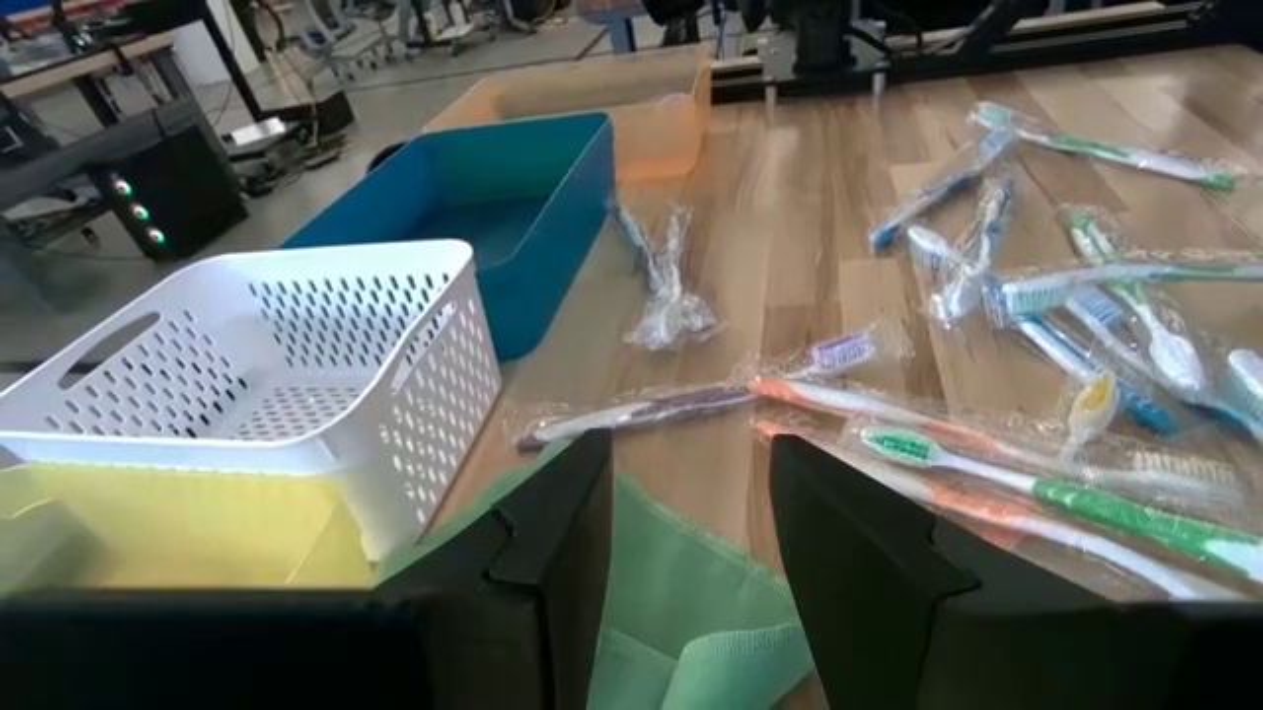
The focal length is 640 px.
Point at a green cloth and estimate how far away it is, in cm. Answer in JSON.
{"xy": [703, 641], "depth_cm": 19.9}
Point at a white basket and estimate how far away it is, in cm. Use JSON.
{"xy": [300, 365], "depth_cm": 40.5}
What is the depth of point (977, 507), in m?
0.24
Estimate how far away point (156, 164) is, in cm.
281.1
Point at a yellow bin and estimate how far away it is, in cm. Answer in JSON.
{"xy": [133, 529], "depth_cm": 27.8}
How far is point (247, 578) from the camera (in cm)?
28.3
